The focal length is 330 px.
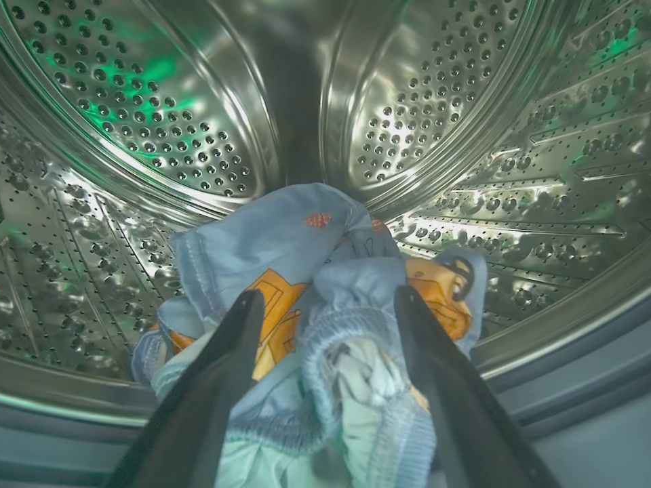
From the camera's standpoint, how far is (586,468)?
0.100 m

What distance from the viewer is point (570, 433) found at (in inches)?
4.25

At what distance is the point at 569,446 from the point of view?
106 mm

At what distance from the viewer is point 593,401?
10.7cm
